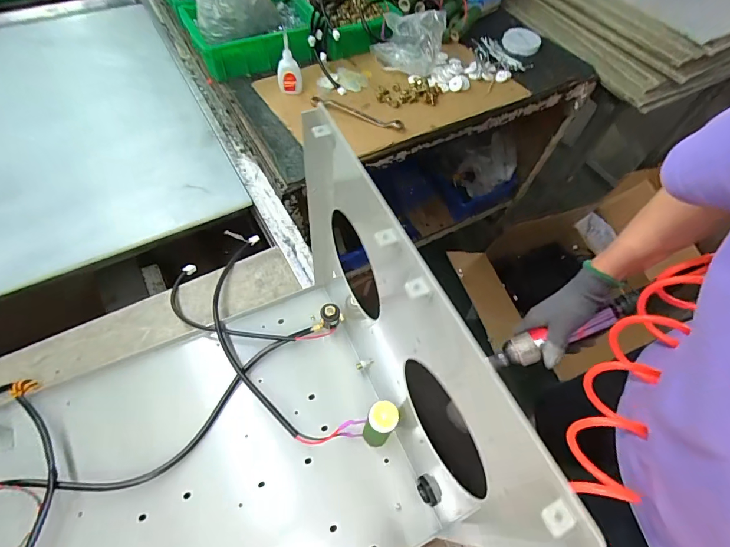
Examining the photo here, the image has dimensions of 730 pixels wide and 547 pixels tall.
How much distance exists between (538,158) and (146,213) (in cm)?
95.5

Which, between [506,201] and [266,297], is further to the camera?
[506,201]

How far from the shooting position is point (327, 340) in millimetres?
508

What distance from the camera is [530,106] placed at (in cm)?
84.3

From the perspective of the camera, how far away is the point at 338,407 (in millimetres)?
480

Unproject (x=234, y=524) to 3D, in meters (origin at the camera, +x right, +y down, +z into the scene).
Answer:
(-0.136, 0.264, 0.412)

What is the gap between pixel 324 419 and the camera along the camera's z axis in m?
0.470

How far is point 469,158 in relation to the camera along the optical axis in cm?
112.3

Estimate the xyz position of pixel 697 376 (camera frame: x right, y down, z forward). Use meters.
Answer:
(0.252, 0.078, 0.298)

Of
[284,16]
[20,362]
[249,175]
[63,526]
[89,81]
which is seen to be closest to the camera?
[63,526]

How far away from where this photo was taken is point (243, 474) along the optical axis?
17.16 inches

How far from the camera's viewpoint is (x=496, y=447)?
0.466m

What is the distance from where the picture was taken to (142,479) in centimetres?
42.1

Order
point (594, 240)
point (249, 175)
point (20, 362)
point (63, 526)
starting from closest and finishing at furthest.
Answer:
1. point (63, 526)
2. point (20, 362)
3. point (249, 175)
4. point (594, 240)

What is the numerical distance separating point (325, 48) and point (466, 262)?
71.7 centimetres

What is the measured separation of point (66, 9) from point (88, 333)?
0.960 meters

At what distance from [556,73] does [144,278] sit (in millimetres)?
1004

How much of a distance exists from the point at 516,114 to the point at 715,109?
95.8 cm

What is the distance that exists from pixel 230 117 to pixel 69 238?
1.138ft

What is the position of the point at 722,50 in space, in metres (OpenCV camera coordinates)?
(0.754, -0.471, 0.828)

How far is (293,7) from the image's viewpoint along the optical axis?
83.1 cm

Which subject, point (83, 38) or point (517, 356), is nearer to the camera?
point (517, 356)

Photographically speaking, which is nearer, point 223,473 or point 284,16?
point 223,473
